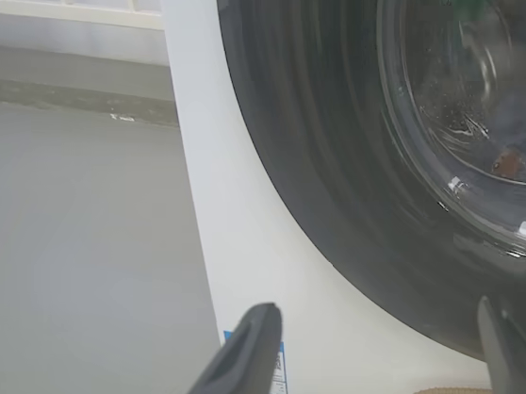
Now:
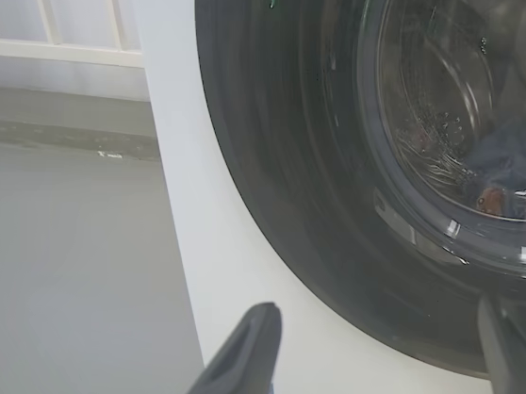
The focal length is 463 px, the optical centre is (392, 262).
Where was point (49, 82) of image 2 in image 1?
[61, 43]
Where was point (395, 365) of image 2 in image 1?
[405, 327]
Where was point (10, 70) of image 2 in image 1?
[23, 30]
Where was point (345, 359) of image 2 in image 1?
[355, 320]
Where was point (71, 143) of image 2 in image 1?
[83, 105]
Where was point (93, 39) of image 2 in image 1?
out of view
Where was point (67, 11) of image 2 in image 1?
out of view
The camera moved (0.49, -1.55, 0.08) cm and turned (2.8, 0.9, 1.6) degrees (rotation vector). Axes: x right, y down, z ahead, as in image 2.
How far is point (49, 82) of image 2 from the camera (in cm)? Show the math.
Match in image 1: (61, 43)
Lens distortion: too large to triangulate
Depth by eye ≈ 120.1 cm
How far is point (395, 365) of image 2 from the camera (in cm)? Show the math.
Match in image 1: (405, 327)
Lens distortion: small
Corrected for the turn = (405, 327) rotated by (-2.8, -0.9, -1.6) degrees = (400, 350)
Parallax in y = 350 - 365 = -15 px
Pixels from centre = 350 - 262 = 88 px
Depth = (focal length · move down - pixels from centre · move ahead) / parallax = (463 · (-1.55) - 88 · 0.08) / (-15) = (-717.65 - 7.04) / (-15) = -724.69 / (-15) = 48.3 cm
